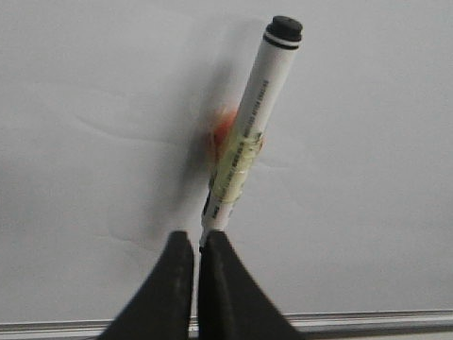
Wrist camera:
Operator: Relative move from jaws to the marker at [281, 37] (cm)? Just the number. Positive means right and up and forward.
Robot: (+3.4, +4.2, +8.8)
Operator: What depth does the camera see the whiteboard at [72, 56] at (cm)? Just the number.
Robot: 18.5
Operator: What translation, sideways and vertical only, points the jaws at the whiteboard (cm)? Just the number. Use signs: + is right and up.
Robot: (-4.9, +3.5)
